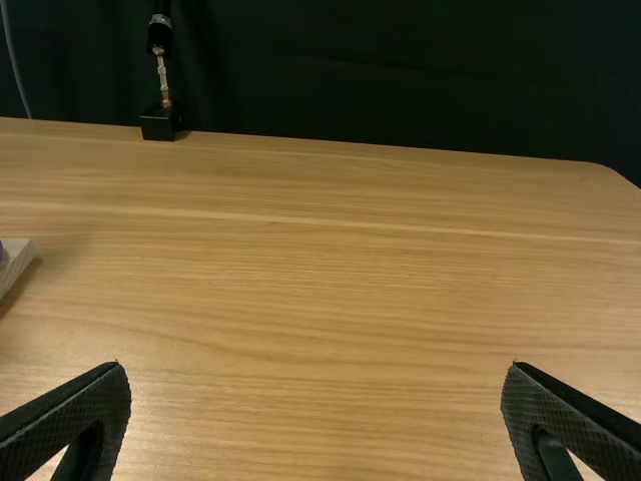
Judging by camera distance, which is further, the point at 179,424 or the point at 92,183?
the point at 92,183

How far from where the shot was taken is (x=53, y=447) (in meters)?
0.070

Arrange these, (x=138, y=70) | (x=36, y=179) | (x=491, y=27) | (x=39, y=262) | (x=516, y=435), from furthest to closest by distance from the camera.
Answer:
(x=138, y=70) > (x=491, y=27) > (x=36, y=179) > (x=39, y=262) > (x=516, y=435)

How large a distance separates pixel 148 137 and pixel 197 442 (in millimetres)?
463

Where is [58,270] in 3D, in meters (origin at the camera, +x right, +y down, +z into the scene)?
(-0.219, 0.024, 0.331)

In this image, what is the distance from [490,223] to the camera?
1.446 ft

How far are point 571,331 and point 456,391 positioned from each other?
129 mm

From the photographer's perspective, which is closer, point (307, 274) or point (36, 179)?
point (307, 274)

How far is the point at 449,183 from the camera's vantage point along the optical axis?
0.515 m

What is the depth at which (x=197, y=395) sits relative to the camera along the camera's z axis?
0.247 metres

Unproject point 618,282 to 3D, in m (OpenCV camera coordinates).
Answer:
(0.295, 0.039, 0.372)

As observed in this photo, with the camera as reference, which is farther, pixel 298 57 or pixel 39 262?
pixel 298 57

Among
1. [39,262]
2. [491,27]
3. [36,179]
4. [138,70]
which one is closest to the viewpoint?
[39,262]

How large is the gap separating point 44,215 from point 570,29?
2.520 ft

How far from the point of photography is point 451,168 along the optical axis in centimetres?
55.4

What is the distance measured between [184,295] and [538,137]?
2.204ft

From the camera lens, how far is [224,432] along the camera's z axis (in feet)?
0.751

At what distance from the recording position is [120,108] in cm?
70.7

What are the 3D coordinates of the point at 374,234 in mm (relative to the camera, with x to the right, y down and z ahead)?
(63, -8, 407)

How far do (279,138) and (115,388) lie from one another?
53.8cm

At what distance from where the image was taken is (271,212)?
0.426m

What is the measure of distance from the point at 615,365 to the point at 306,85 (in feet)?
1.893

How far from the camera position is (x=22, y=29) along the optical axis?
0.645 meters
